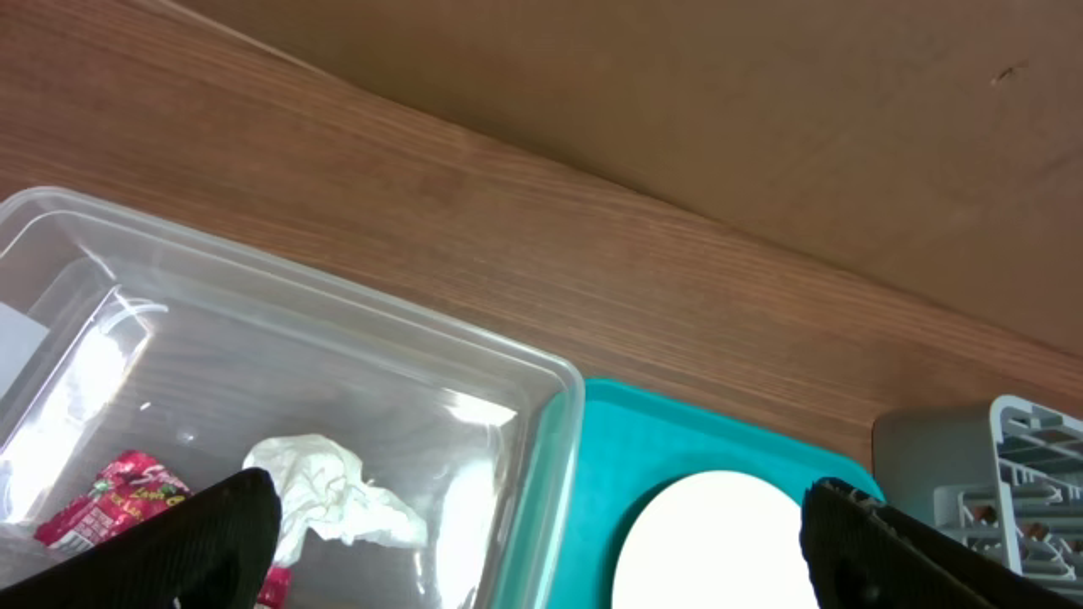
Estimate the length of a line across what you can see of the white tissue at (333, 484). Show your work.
Real span: about 5.9 cm
Endpoints: (327, 439), (341, 541)
Span in the image = sqrt((341 - 327)^2 + (541 - 439)^2) = 103 px
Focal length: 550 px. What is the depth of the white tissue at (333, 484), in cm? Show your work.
Depth = focal length * real span / span in the image = 550 * 5.9 / 103 = 31.5 cm
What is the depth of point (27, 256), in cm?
29.0
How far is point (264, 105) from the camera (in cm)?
45.1
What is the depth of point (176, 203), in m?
0.403
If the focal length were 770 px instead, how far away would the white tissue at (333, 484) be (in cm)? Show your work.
Depth = focal length * real span / span in the image = 770 * 5.9 / 103 = 44.1 cm
